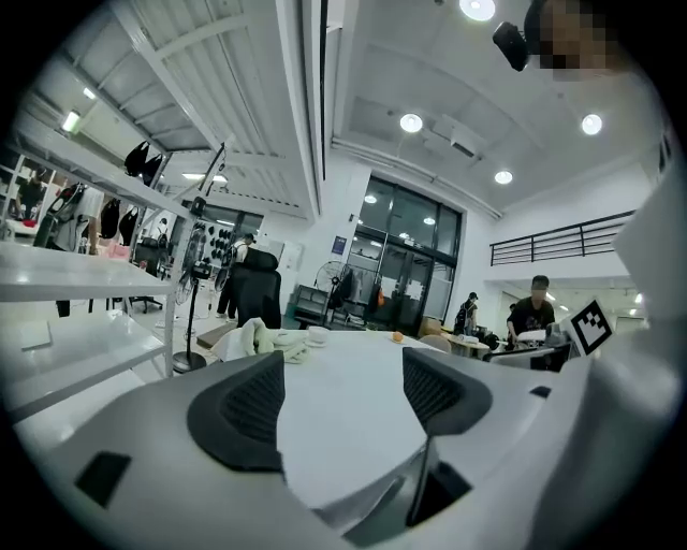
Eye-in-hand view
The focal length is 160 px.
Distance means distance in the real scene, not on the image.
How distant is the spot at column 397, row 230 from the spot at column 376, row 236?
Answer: roughly 0.71 m
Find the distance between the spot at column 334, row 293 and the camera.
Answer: roughly 3.65 m
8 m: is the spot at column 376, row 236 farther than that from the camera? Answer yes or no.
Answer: no
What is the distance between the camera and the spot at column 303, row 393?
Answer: roughly 0.32 m
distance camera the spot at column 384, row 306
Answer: roughly 4.21 m
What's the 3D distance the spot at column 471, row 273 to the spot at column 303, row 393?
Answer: roughly 5.66 m
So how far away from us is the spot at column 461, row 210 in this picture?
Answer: roughly 4.48 m
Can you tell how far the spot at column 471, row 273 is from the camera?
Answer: roughly 4.26 m
